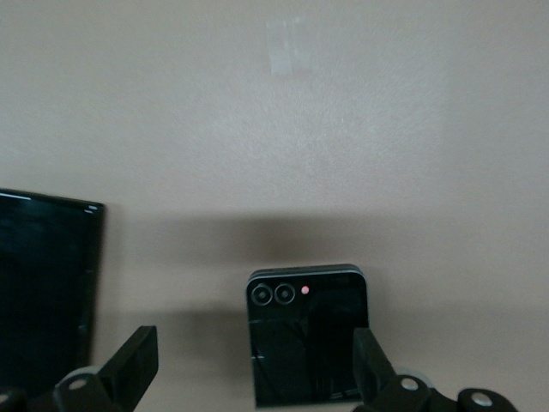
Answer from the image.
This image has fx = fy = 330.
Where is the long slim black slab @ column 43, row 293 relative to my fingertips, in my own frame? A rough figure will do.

Left 134 mm, then up 7 mm, then forward 39 mm.

